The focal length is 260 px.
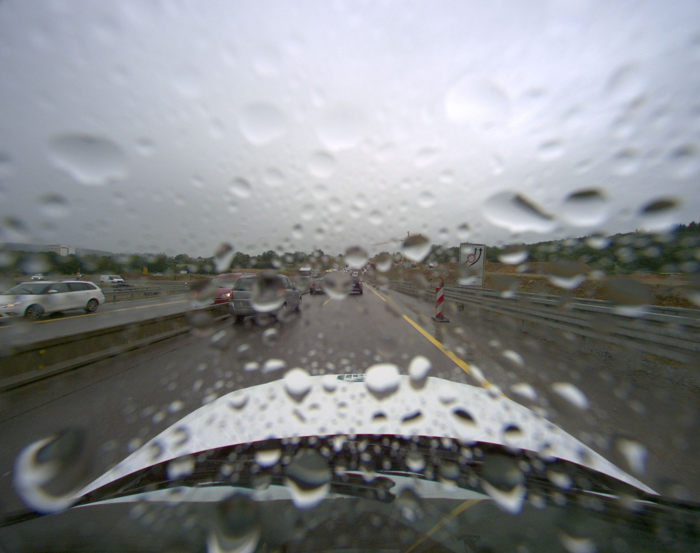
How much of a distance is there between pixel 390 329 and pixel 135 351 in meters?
5.97

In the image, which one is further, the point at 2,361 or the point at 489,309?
the point at 489,309

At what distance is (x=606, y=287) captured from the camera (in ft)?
44.0

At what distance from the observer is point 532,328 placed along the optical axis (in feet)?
25.4

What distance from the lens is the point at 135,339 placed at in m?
5.59

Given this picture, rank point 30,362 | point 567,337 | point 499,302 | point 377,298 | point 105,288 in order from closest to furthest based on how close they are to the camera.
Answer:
point 30,362, point 567,337, point 499,302, point 105,288, point 377,298

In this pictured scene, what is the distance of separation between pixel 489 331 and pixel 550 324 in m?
1.50

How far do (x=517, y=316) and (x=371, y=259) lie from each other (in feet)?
112

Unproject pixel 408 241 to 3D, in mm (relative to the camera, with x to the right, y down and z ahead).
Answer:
(1932, -1196, 9460)

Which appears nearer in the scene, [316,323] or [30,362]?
[30,362]

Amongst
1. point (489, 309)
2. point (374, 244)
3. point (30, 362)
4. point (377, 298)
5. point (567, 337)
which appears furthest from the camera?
point (374, 244)

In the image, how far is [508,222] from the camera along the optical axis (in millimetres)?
11796

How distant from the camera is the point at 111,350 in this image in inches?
199

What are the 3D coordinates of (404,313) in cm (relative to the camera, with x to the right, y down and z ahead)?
(197, 154, 1048)

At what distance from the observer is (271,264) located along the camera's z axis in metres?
8.11

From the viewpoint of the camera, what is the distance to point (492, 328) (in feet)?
25.4

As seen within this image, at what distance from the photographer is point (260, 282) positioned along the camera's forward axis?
26.1 feet

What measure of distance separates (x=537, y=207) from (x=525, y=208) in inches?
17.5

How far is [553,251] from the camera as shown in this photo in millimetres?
11180

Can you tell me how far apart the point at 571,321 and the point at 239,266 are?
27.9 feet

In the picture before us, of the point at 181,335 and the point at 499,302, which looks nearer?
the point at 181,335

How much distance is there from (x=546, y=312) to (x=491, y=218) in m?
6.83

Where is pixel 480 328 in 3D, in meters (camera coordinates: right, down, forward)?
(4.12, 1.74, 8.61)
